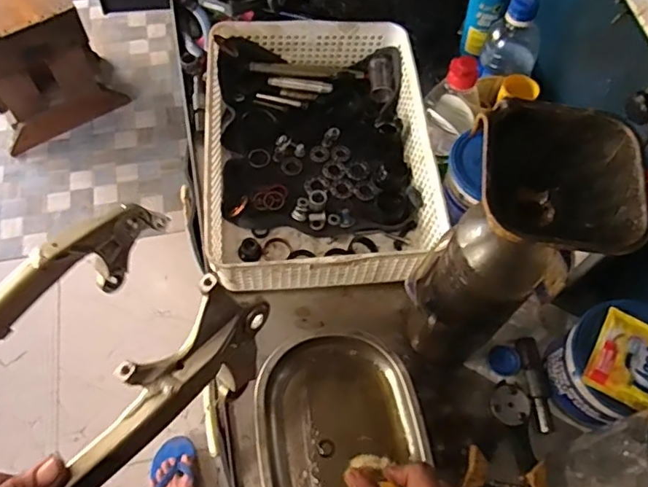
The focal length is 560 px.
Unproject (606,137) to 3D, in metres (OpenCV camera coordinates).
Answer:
(0.172, -0.065, 0.349)

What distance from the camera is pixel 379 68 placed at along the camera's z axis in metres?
0.724

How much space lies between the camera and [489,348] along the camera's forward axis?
0.595m

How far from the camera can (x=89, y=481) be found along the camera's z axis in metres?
0.347

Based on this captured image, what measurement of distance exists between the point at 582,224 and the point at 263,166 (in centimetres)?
40.7

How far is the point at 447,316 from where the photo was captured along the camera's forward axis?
49.5 cm

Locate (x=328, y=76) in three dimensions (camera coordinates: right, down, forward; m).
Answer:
(0.006, -0.221, 0.741)

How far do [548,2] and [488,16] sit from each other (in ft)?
0.258

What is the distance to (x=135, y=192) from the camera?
162.7cm

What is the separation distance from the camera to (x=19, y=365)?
4.487 feet

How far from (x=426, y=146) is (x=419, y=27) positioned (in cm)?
21.5

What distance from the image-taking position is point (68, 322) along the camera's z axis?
1.406 m

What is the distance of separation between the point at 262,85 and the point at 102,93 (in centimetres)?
119.6

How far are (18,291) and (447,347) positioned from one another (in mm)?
375

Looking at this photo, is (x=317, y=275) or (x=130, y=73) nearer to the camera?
(x=317, y=275)

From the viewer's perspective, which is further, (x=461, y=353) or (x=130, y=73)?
(x=130, y=73)

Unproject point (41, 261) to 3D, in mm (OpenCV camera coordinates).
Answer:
(-222, 14, 436)

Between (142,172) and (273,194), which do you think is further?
(142,172)

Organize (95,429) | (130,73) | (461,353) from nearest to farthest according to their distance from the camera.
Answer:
(461,353) < (95,429) < (130,73)

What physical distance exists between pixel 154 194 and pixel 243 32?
1031mm

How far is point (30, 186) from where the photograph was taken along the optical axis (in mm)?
1644

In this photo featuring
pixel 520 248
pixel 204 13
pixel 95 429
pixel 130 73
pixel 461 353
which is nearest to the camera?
pixel 520 248

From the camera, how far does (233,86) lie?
0.704 metres
